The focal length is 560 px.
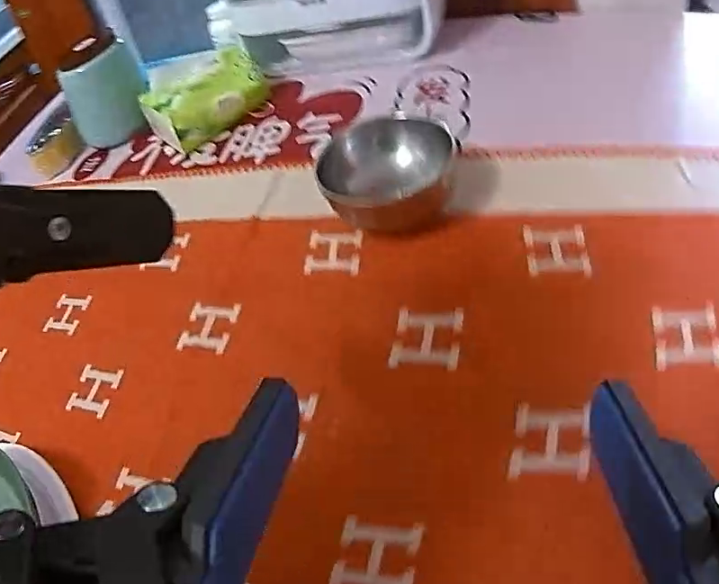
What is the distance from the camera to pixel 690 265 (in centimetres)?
34.0

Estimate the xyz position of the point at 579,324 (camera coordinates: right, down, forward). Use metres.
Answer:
(0.143, 0.023, 0.340)

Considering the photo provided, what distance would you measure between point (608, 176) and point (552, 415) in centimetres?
22.2

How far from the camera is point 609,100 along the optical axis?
48.2cm

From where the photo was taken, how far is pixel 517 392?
12.68 inches

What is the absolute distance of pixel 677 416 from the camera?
280mm

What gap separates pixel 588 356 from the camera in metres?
0.32

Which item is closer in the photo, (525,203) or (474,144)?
(525,203)

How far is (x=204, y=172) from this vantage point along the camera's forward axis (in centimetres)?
56.4

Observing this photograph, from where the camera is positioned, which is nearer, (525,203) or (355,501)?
(355,501)

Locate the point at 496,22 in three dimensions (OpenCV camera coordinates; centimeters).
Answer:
(17.1, -34.9, 63.7)

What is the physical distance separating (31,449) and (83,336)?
0.12 m

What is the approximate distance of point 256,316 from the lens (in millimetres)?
417

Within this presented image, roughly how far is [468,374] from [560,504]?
10.2 cm

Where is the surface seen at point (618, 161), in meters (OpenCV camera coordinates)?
(0.221, -0.111, 0.424)

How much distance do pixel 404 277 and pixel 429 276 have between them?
0.02m

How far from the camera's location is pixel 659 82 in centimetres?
48.2

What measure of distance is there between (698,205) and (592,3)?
1.324 ft

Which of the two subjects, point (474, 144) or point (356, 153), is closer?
point (356, 153)

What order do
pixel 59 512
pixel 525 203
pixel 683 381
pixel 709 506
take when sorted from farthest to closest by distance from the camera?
pixel 525 203, pixel 59 512, pixel 683 381, pixel 709 506

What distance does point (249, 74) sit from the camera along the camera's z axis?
1.962 ft

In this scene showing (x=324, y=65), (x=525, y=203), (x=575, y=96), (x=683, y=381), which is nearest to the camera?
(x=683, y=381)

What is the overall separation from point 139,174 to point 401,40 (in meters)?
0.35
